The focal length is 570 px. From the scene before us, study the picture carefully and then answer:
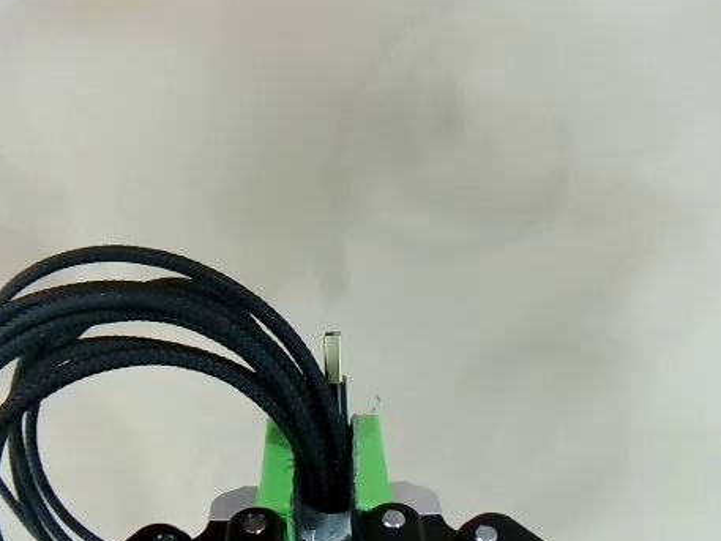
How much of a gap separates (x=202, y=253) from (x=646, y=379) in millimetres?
278

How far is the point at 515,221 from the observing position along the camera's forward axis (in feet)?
1.006

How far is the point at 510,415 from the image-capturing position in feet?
1.054

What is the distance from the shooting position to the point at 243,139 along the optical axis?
0.285 metres

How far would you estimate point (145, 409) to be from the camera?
0.976 ft

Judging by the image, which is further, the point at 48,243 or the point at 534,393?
the point at 534,393

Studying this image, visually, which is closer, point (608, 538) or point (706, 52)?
point (706, 52)

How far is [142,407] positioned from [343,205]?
0.157m

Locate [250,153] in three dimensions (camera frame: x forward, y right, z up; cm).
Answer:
(28.7, -5.6, 6.0)

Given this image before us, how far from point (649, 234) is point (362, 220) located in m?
0.175

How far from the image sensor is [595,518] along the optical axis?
339mm

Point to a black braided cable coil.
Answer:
(93, 393)

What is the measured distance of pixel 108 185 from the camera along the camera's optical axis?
28.0cm

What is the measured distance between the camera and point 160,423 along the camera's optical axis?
299 mm

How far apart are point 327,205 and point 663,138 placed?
0.209m

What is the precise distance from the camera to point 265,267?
0.968 feet

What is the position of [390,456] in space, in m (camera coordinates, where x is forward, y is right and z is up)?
(0.317, 0.018, -0.107)
